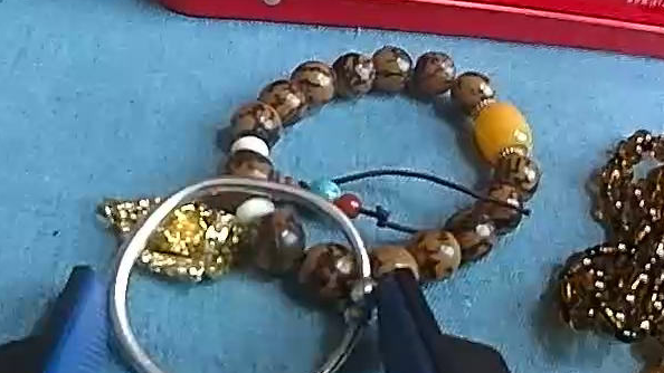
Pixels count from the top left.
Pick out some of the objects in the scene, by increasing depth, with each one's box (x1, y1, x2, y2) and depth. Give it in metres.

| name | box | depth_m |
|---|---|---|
| brown beaded pendant necklace | [98, 46, 541, 304] | 0.128 |
| gold ornament | [96, 198, 244, 283] | 0.128 |

